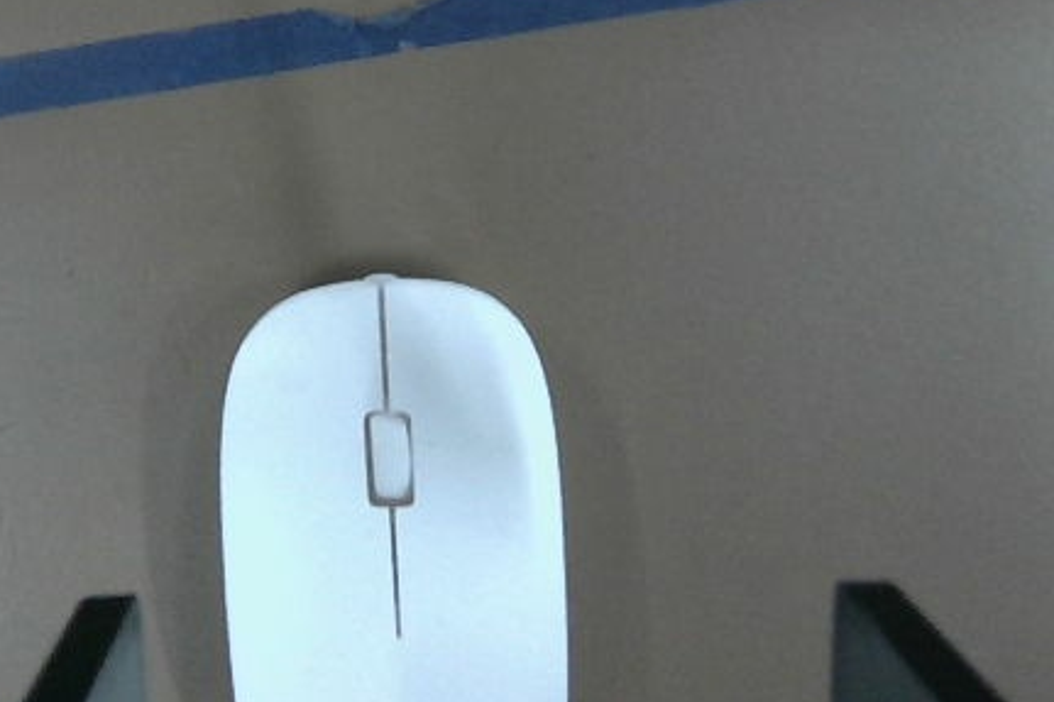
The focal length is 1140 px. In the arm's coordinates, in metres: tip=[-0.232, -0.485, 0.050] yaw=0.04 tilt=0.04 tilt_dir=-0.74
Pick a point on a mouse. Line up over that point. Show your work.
Mouse: at (387, 461)
Going straight down, the gripper lands at: (466, 538)
Offset right in the picture ~ -0.012 m
Offset up in the picture ~ 0.014 m
Picture right, in the arm's axes = (cos(yaw), sin(yaw)) = (cos(0.04), sin(0.04)) = (0.999, 0.040)
Picture up, in the arm's axes = (-sin(yaw), cos(yaw)) = (-0.040, 0.999)
Move = offset right * picture right + offset up * picture up = -0.012 * (0.999, 0.040) + 0.014 * (-0.040, 0.999) = (-0.013, 0.014) m
Goal = tip + move = (-0.232, -0.485) + (-0.013, 0.014) = (-0.245, -0.471) m
Length of the move = sqrt((-0.013)**2 + 0.014**2) = 0.019 m
Lined up already (within 0.02 m)? 0.019 < 0.02, so yes
